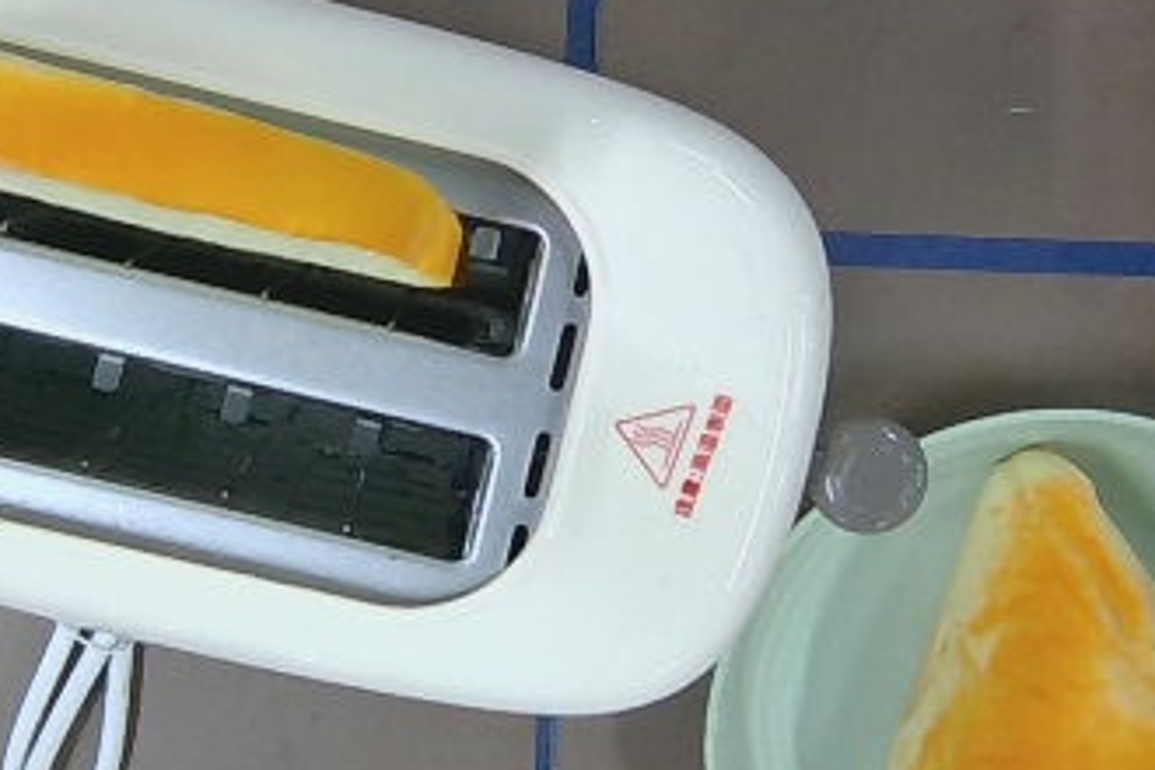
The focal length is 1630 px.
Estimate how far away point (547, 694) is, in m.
0.321
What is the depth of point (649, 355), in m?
0.312
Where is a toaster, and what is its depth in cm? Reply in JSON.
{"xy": [502, 488], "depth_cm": 31.9}
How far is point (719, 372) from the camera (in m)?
0.312
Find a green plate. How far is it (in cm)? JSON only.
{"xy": [806, 698], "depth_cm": 49.1}
